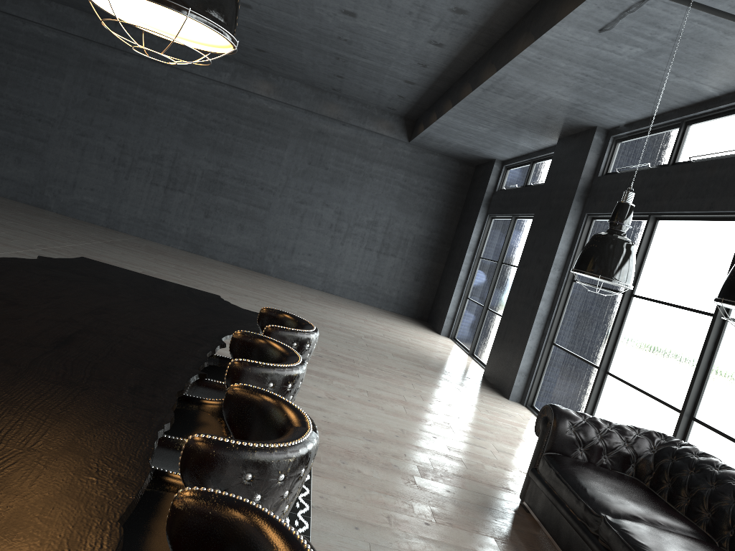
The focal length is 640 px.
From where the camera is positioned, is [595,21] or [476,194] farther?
[476,194]

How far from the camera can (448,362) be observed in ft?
33.2

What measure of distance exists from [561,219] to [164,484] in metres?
7.69

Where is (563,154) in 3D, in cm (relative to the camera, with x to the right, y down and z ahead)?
(286, -167, 931)

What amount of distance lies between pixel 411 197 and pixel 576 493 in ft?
36.5

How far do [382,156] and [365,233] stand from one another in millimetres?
1794

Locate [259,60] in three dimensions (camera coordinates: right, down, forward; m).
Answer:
(-2.23, -4.30, 13.12)

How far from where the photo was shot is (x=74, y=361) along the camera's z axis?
2.05 meters

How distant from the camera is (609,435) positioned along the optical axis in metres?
4.62

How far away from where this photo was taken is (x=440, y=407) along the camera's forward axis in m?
6.96

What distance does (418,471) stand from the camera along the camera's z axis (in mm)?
4774

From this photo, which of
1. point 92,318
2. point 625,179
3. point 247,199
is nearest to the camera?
point 92,318

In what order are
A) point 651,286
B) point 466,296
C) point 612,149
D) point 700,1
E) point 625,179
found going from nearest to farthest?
point 700,1 → point 651,286 → point 625,179 → point 612,149 → point 466,296

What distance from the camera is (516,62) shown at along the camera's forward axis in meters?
6.83

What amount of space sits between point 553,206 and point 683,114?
2622 mm

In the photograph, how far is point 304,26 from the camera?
32.0 ft

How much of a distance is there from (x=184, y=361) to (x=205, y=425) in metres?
0.27

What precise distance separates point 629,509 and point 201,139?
12425 mm

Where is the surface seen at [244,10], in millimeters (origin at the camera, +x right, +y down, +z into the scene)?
(-1911, -4017, 9881)

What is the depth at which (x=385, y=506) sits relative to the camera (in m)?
3.97

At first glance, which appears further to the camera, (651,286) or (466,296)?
(466,296)

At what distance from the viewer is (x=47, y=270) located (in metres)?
3.30
